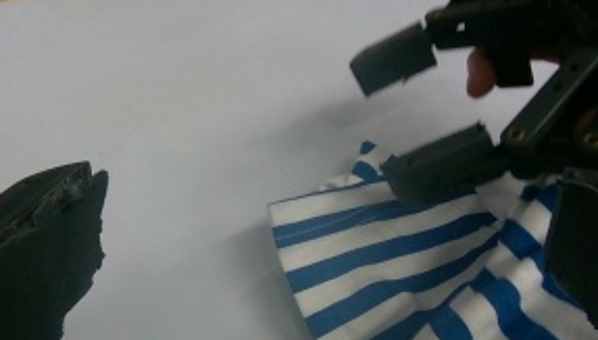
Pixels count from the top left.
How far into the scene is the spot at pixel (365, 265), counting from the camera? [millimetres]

204 mm.

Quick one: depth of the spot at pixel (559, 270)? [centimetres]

8.3 cm.

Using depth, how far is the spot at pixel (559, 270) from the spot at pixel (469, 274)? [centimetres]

13.9 cm.

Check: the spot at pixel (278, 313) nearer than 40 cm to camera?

Yep.

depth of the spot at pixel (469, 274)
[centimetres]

21.5 cm.

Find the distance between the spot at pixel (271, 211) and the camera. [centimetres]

20.6 cm.

